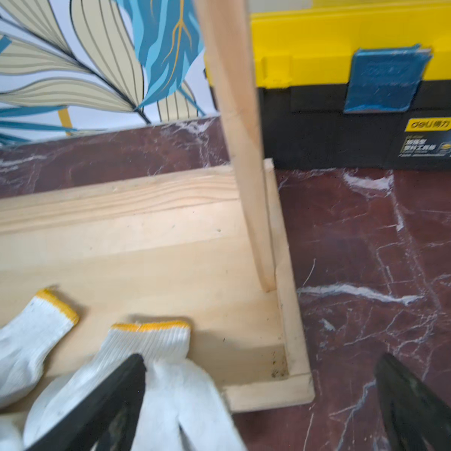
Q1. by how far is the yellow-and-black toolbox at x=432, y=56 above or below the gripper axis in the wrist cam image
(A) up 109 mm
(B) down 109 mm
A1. A

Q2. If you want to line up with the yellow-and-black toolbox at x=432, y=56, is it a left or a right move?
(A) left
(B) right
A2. B

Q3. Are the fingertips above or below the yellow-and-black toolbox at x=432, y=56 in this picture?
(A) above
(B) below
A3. B

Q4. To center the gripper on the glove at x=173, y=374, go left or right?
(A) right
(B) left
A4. B

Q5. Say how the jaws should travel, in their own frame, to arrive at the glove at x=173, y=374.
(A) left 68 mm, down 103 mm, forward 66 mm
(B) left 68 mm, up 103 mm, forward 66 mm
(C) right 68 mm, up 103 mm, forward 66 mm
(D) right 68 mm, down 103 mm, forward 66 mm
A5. A

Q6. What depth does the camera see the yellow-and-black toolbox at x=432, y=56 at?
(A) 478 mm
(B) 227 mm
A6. B

